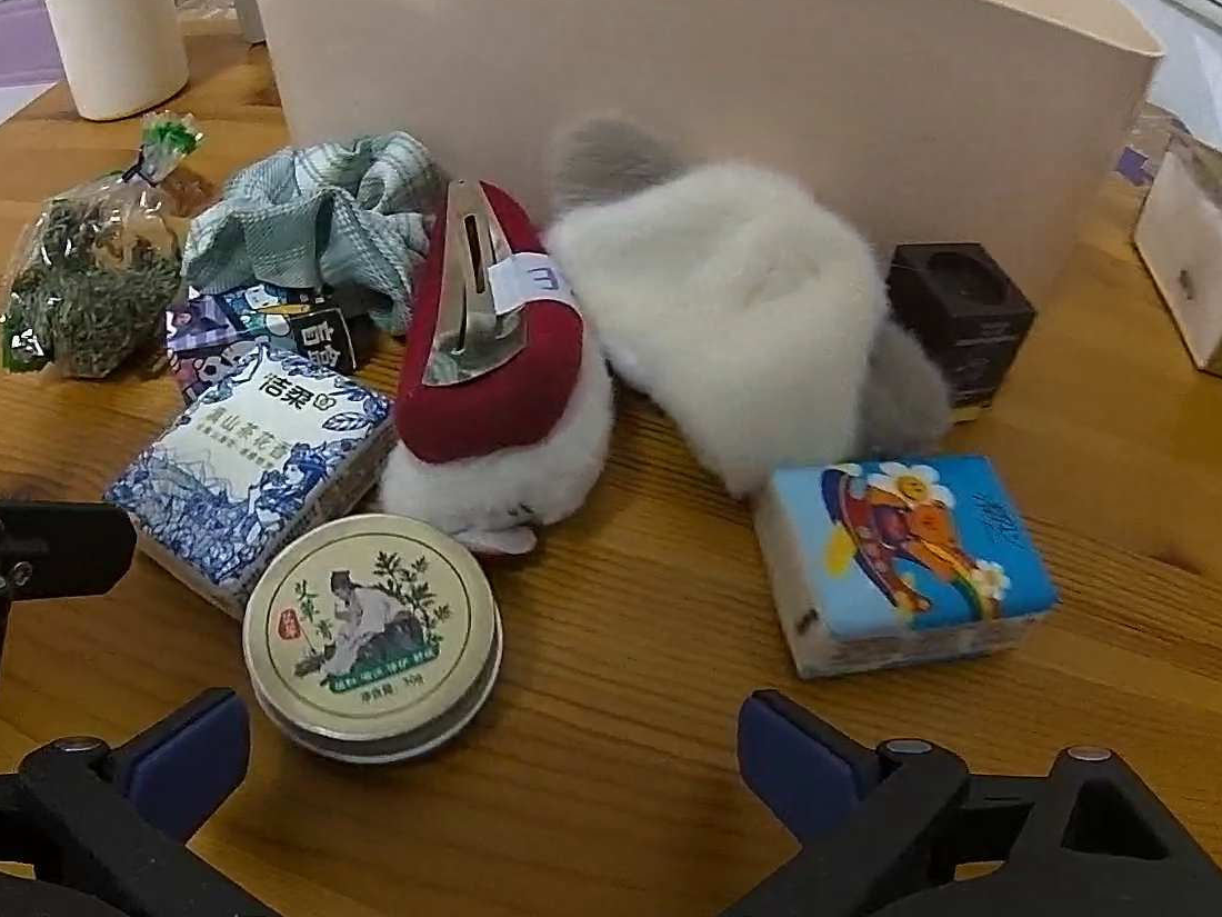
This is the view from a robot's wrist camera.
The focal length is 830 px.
Ignore everything else; how wide is the round tin? In cm, please.

5.4

Do you think the round tin or the red hair clip is closer to the camera?

round tin

What's farther from the viewpoint: the white furry hat or the colourful tissue pack?

white furry hat

Let me check the distance from the round tin at x=370, y=636 to the beige bin at x=734, y=58. In cm, please.

16.8

